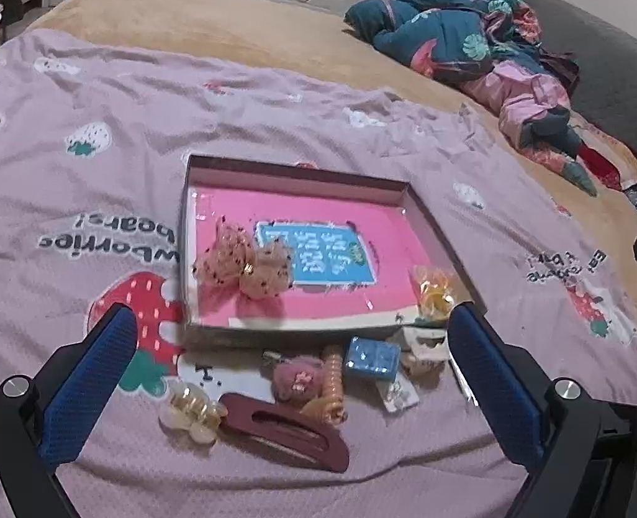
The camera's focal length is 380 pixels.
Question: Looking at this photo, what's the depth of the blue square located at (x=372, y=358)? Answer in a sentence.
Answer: The camera sees the blue square located at (x=372, y=358) at a depth of 29.9 centimeters.

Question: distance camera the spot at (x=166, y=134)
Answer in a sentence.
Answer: Seen from the camera, the spot at (x=166, y=134) lies at a depth of 44.4 centimeters.

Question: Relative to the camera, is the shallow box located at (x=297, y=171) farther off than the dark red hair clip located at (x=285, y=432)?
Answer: Yes.

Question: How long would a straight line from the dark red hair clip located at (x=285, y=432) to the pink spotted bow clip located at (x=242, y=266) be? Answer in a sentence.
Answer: The straight-line distance between the dark red hair clip located at (x=285, y=432) and the pink spotted bow clip located at (x=242, y=266) is 15.1 centimeters.

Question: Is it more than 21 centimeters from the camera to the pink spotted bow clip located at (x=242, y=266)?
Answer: Yes.

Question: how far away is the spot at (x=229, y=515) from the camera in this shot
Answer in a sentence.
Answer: The range from the camera to the spot at (x=229, y=515) is 20.7 centimeters.

